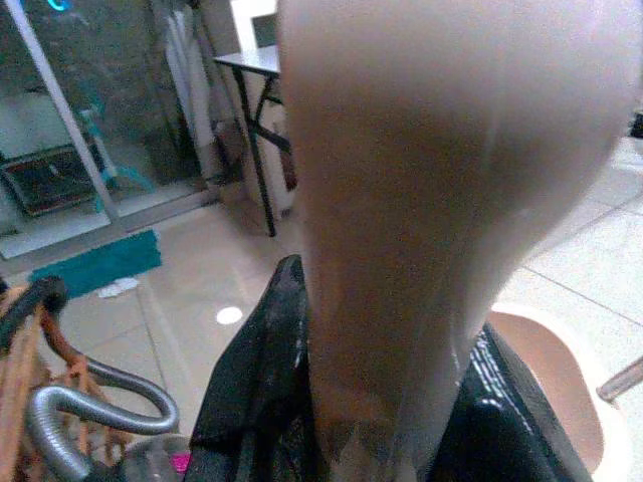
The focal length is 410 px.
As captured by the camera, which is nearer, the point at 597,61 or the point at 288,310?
the point at 597,61

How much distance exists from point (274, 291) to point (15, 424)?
597mm

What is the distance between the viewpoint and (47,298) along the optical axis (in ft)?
2.40

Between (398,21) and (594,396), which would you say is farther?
(594,396)

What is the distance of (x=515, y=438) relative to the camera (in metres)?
0.05

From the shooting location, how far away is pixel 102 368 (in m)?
0.97

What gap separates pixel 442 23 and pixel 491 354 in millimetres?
45

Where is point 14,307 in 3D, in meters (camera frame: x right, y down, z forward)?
(-0.481, 0.102, 0.624)

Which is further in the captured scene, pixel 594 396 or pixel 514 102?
pixel 594 396

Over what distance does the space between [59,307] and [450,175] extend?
91.8cm

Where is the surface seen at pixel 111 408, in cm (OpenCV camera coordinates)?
(-37.7, 29.2, 71.0)

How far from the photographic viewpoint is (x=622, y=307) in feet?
3.50

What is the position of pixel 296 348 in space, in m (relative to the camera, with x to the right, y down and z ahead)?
(-0.004, 0.016, 0.061)

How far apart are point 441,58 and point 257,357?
4.7 cm

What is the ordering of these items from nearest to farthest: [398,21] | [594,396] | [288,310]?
[398,21] → [288,310] → [594,396]

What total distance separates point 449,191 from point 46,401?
2.223 ft

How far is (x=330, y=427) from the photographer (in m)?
0.06

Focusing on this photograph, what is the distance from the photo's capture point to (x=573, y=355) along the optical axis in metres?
0.48

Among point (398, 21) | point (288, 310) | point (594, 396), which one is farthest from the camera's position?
point (594, 396)

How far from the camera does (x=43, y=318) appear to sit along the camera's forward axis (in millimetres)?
714

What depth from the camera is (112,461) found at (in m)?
0.63

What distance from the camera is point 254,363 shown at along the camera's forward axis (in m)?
0.06
